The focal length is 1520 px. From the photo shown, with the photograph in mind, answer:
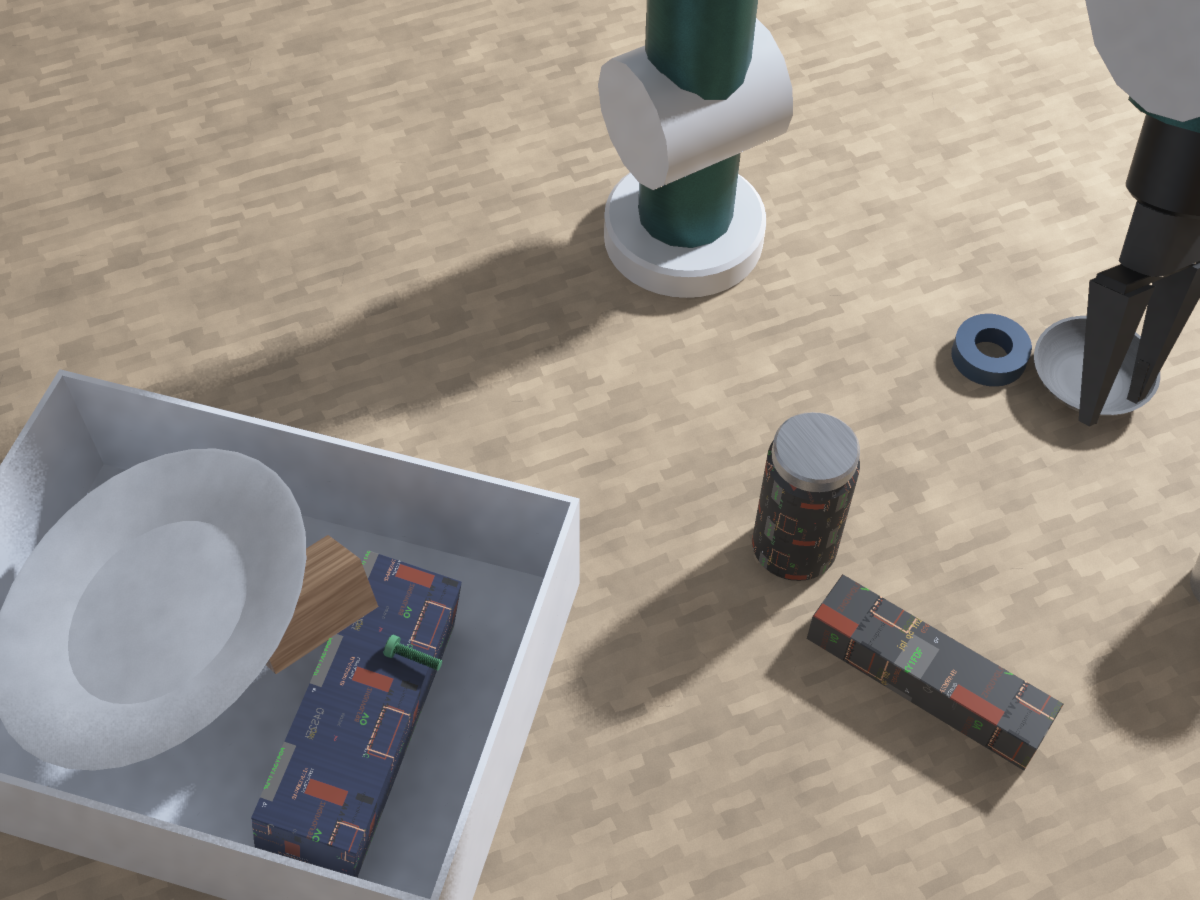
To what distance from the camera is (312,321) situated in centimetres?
130.1

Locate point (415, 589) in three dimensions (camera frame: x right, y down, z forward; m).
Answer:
(-0.129, 0.098, 1.063)

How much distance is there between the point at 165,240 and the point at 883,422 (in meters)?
0.650

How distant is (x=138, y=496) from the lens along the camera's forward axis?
1085mm

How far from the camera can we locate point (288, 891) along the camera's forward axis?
95.8cm

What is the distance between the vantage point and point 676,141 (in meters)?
1.167

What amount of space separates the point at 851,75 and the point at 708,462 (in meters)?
0.483

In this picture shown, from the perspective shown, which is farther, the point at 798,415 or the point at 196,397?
the point at 196,397

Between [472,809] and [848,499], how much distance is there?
13.71 inches

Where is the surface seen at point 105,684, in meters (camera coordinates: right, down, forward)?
(-0.329, 0.156, 1.010)

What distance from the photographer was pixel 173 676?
39.13 inches

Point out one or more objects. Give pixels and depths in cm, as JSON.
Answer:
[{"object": "box", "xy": [934, 671], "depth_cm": 107.9}, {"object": "jar", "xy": [805, 495], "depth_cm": 106.2}]

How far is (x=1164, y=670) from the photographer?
1122mm

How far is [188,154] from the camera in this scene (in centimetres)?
141.2

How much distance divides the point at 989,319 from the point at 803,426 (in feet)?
0.977

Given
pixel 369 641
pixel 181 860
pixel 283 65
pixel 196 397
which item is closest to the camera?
pixel 181 860

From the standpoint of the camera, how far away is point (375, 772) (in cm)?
99.0

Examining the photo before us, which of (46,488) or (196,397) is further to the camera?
(196,397)
